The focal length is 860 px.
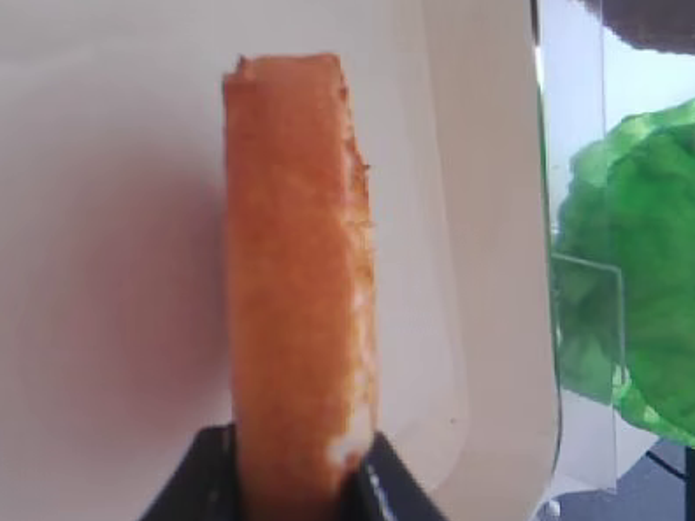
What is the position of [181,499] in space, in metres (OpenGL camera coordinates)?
(-0.018, -0.026, -0.094)

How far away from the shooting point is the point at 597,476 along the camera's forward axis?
280mm

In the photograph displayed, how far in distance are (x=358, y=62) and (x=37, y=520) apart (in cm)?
11.6

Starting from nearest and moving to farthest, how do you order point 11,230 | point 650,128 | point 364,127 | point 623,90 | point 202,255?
point 11,230 → point 202,255 → point 364,127 → point 650,128 → point 623,90

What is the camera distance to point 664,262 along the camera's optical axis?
0.821 ft

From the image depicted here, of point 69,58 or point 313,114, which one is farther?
point 69,58

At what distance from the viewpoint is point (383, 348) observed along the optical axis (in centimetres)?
22.1

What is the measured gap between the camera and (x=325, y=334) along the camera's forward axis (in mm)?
92

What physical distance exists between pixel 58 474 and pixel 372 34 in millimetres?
114

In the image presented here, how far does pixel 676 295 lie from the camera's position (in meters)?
0.254

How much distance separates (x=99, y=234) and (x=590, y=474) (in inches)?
7.42

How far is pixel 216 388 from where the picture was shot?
185 mm

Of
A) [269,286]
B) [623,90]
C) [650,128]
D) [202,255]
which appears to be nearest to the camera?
[269,286]

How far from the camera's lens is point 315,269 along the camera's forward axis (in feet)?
0.305

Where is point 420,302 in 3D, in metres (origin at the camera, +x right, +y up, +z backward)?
(0.019, -0.011, -0.227)

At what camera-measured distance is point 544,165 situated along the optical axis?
21.0 centimetres

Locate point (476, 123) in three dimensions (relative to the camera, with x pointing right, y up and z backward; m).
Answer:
(0.031, 0.033, -0.210)

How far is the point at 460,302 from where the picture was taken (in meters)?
0.238

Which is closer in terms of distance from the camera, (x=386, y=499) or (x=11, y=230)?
(x=386, y=499)

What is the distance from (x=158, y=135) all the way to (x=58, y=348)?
44 mm

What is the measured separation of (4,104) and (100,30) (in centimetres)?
2.2

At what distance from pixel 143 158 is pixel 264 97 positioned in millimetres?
65

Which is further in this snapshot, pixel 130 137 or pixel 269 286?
pixel 130 137
